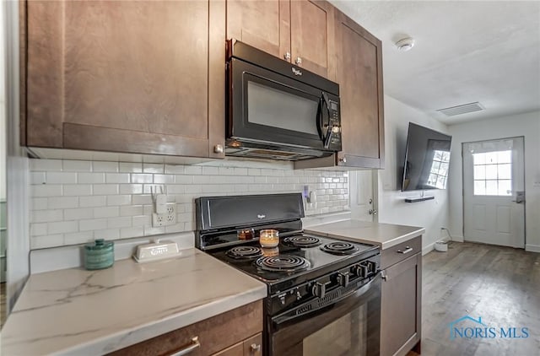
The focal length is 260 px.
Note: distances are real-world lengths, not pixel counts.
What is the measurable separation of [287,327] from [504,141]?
5.79 meters

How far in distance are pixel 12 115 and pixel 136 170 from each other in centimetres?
53

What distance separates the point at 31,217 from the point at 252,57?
1.14 meters

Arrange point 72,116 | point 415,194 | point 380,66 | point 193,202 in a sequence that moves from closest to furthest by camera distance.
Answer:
point 72,116
point 193,202
point 380,66
point 415,194

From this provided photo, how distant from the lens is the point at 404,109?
4.00 m

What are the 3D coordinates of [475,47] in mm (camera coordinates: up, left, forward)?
(1164, -1835, 2287)

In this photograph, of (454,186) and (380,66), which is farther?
(454,186)

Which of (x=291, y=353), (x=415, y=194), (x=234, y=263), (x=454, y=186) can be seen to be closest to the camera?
(x=291, y=353)

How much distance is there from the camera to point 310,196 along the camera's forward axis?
2033 mm

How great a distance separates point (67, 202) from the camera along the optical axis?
108 cm

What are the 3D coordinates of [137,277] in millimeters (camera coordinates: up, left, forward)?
(-382, 512, 987)

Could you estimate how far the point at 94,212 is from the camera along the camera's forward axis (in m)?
1.14

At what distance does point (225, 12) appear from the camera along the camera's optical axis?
1172mm

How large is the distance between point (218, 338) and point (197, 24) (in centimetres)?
119

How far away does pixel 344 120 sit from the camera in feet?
5.59

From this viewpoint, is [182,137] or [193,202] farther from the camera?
[193,202]

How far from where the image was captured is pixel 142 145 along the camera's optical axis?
941 mm

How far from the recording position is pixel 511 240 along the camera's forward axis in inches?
183

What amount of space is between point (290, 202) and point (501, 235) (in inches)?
203

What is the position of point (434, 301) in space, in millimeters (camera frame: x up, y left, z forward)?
(-1295, -1720, 2684)

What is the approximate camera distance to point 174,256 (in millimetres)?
1237

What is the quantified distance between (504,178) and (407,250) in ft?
15.0
